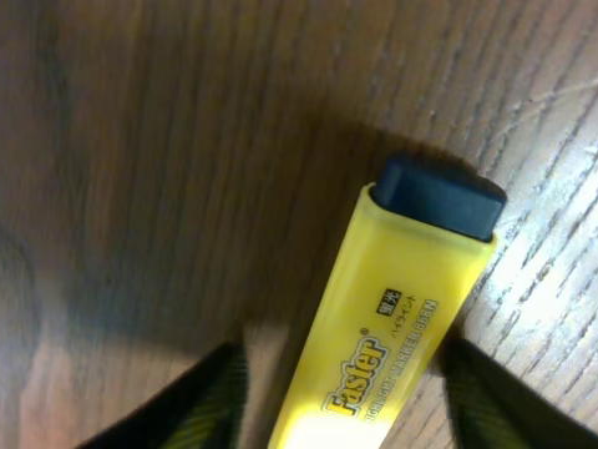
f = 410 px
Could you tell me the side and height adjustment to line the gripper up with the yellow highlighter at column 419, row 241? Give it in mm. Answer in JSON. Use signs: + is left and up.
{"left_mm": -13, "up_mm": 40}
